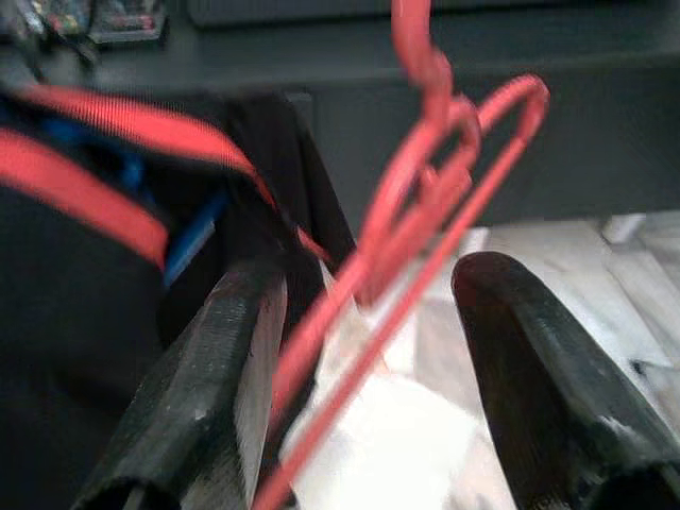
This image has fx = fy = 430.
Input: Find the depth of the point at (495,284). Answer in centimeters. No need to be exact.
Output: 8
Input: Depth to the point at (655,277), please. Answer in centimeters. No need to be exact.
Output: 97
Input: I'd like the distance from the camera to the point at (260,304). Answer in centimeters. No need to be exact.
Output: 7
